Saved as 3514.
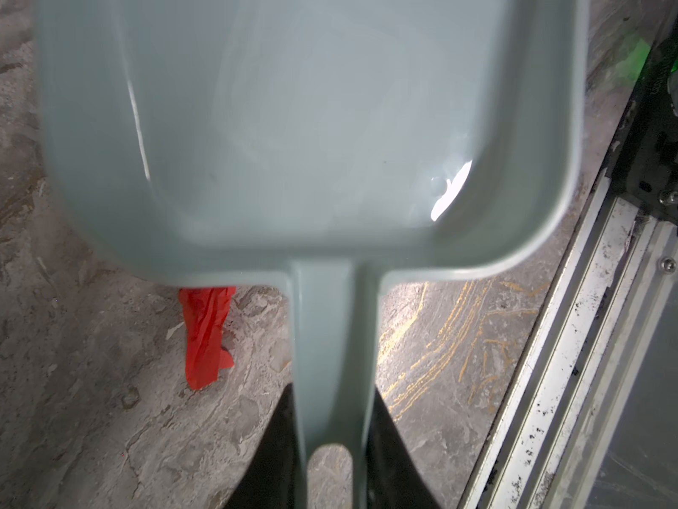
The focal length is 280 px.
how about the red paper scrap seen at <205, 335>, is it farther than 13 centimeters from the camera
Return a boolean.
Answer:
True
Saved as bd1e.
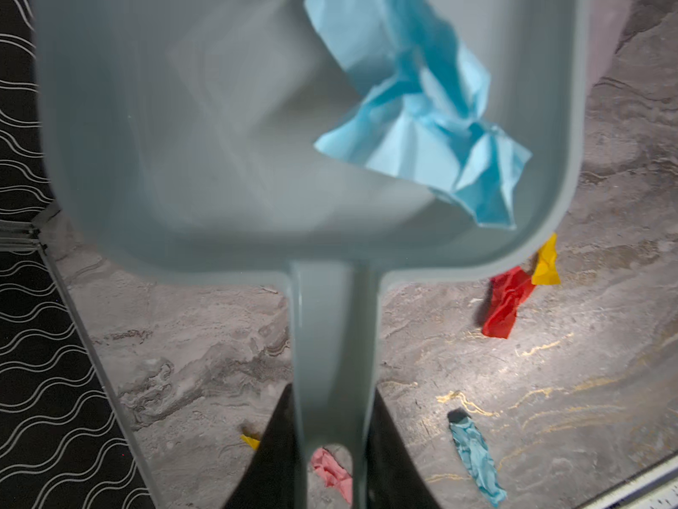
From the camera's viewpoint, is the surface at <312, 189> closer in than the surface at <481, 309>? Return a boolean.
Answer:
True
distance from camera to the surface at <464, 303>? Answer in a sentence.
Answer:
The distance from the camera to the surface at <464, 303> comes out to 37.2 centimeters.
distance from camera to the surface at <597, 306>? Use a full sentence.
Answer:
The camera sees the surface at <597, 306> at a depth of 35.0 centimeters.
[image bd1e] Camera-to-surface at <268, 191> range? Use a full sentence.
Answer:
The distance from the camera to the surface at <268, 191> is 7.6 centimeters.
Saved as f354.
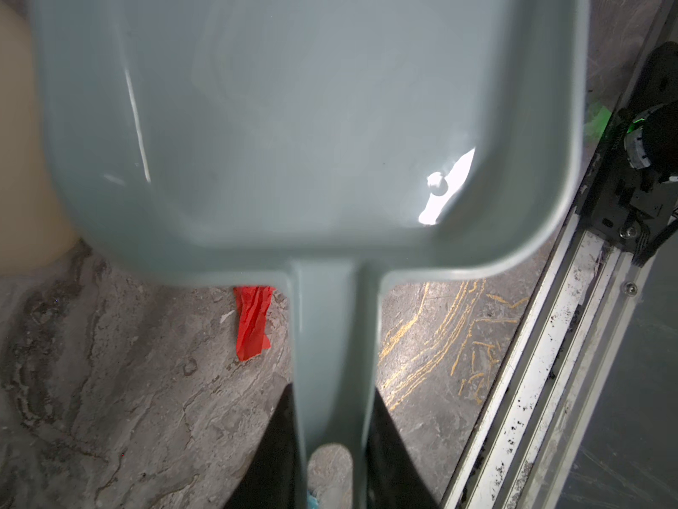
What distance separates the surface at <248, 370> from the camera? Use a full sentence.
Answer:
The surface at <248, 370> lies at roughly 25.8 centimeters from the camera.
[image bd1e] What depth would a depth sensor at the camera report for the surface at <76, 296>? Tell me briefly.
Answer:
The surface at <76, 296> sits 45.5 centimeters from the camera.
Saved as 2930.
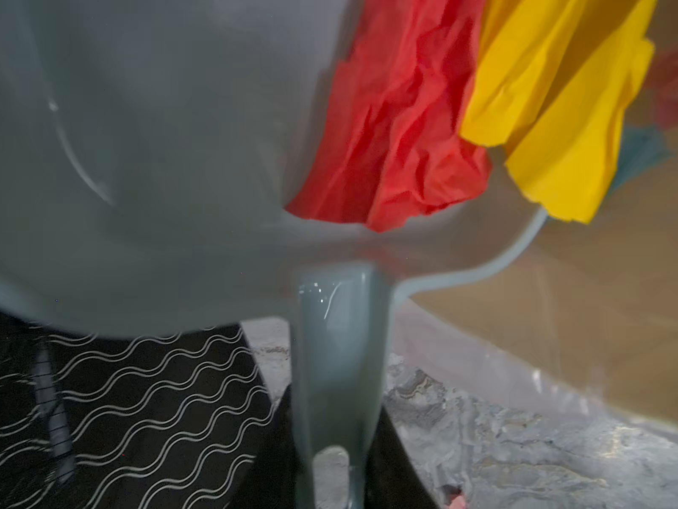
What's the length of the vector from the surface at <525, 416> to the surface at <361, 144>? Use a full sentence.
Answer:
The surface at <525, 416> and the surface at <361, 144> are 35.4 centimeters apart.
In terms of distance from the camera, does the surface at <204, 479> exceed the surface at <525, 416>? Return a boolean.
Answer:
True
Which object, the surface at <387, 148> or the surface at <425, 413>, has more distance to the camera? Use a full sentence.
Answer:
Of the two, the surface at <387, 148> and the surface at <425, 413>, the farther is the surface at <425, 413>.
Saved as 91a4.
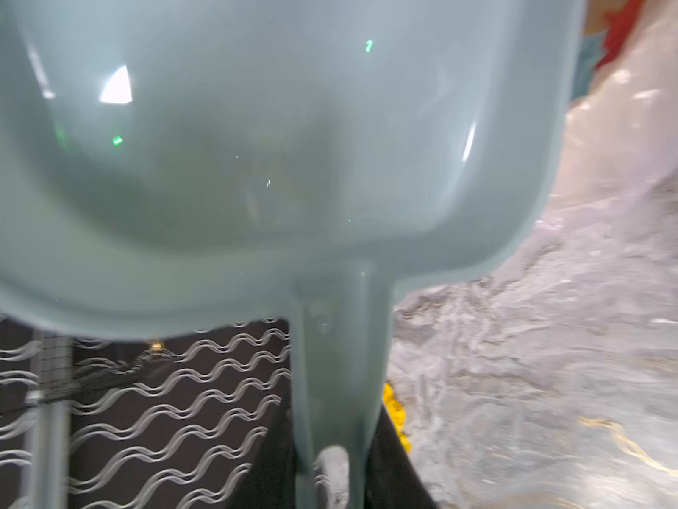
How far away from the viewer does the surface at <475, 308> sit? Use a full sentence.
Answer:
The surface at <475, 308> has a depth from the camera of 40.0 centimeters.
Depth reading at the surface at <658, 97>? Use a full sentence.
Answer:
In this image, the depth of the surface at <658, 97> is roughly 12.2 centimeters.
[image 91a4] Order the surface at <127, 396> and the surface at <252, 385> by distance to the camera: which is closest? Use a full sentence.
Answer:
Between the surface at <127, 396> and the surface at <252, 385>, the one closer to the camera is the surface at <127, 396>.
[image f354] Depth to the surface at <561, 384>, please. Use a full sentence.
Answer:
The estimated depth of the surface at <561, 384> from the camera is 27.5 centimeters.
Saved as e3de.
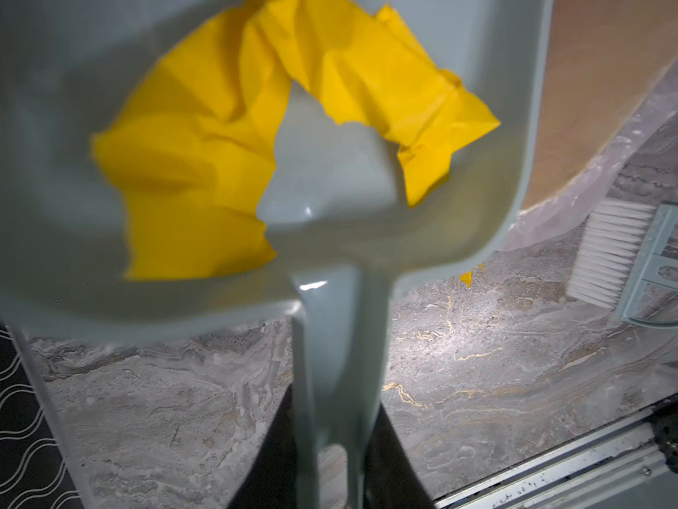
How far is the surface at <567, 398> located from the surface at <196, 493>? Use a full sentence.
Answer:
A straight line from the surface at <567, 398> to the surface at <196, 493> would be 52.8 centimeters long.
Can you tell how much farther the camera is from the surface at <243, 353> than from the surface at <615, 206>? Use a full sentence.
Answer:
The surface at <243, 353> is more remote from the camera than the surface at <615, 206> by 14.4 centimeters.
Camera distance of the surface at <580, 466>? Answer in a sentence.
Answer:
The distance from the camera to the surface at <580, 466> comes out to 42.3 centimeters.
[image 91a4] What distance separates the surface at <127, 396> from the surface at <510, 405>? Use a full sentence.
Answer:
The Euclidean distance from the surface at <127, 396> to the surface at <510, 405> measures 53.2 centimeters.
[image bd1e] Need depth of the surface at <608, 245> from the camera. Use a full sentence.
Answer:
The camera is separated from the surface at <608, 245> by 34.8 centimeters.
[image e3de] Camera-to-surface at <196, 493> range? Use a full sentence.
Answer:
The distance between the lens and the surface at <196, 493> is 40.4 centimeters.
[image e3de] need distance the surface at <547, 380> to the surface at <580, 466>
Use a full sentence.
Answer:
As the crow flies, the surface at <547, 380> to the surface at <580, 466> is 12.6 centimeters.
